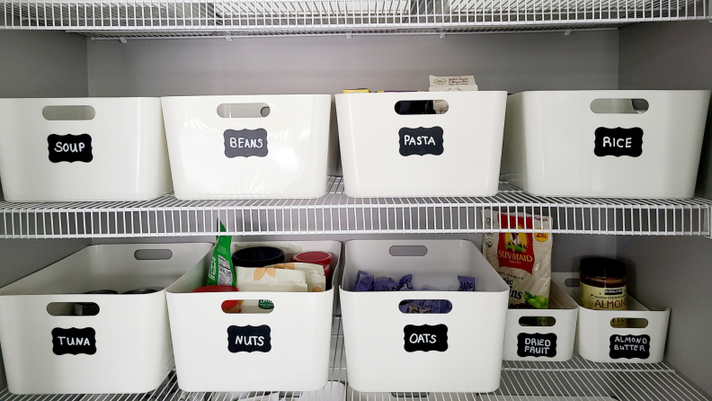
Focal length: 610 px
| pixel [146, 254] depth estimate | 44.0 inches |
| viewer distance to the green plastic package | 36.9 inches |
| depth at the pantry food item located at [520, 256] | 40.1 inches |
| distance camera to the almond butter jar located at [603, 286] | 37.8 inches |
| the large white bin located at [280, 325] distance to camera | 32.9 inches |
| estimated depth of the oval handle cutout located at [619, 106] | 35.2 inches |
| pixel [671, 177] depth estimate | 32.0 inches |
